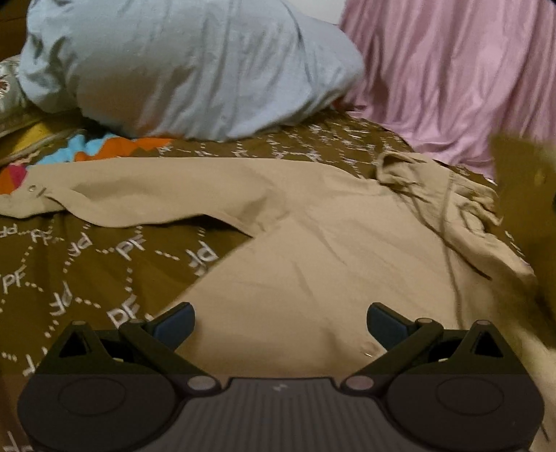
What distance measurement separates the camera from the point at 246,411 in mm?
47

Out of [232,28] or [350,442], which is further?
[232,28]

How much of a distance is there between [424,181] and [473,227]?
134mm

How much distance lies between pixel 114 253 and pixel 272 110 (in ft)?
1.47

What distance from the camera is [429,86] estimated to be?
80.9 cm

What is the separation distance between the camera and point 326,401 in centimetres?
5.0

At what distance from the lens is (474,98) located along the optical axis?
68.8 cm

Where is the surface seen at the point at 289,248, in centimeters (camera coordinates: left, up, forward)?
(-1.2, -2.3, 28.0)

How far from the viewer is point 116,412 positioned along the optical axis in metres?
0.04

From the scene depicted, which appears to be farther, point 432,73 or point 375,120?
point 375,120

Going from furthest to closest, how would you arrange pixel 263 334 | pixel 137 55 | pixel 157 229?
pixel 137 55 > pixel 157 229 > pixel 263 334

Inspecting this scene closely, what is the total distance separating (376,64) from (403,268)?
1.02m

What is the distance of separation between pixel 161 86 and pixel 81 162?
0.19 metres

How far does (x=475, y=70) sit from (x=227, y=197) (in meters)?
0.99

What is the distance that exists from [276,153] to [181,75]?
234 millimetres

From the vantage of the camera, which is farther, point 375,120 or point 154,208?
point 375,120

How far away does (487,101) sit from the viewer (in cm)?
67.0

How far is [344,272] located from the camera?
272 millimetres

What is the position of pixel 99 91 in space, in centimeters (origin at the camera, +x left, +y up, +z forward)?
(30.5, 23.6, 34.5)

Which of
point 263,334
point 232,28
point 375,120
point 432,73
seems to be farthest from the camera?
point 375,120

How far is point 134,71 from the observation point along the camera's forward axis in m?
0.35

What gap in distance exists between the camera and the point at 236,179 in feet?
1.12

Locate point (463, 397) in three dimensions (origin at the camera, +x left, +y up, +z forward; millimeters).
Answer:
(-43, -39, 42)
